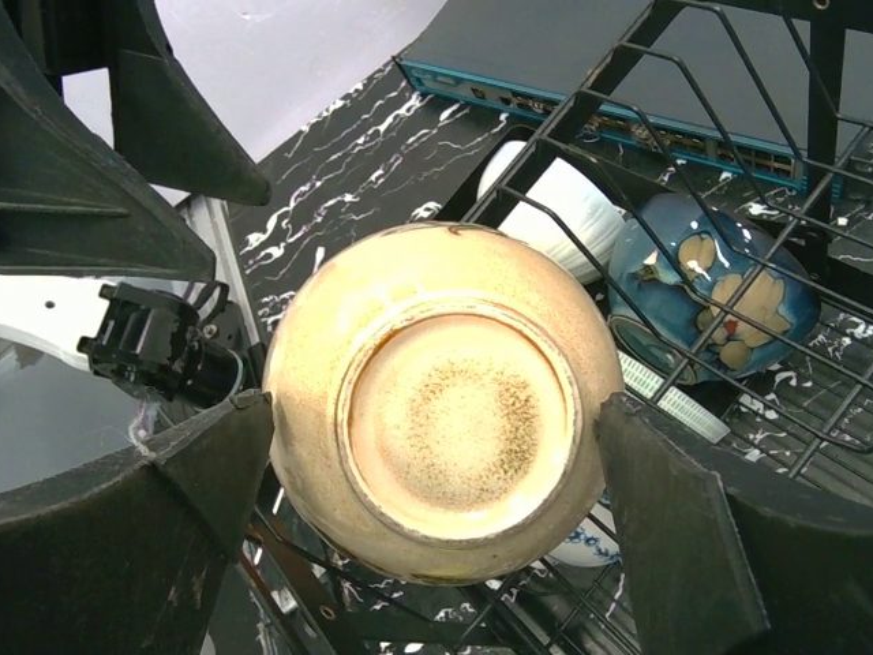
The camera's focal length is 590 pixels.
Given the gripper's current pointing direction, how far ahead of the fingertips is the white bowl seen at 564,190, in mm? 238 millimetres.
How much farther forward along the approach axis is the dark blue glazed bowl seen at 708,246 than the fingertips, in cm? 14 centimetres.
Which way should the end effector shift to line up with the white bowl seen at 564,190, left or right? Right.
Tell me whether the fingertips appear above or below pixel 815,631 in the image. Above.
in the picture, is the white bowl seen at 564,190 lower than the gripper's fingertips No.
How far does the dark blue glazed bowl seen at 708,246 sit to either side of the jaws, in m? 0.14 metres to the right.
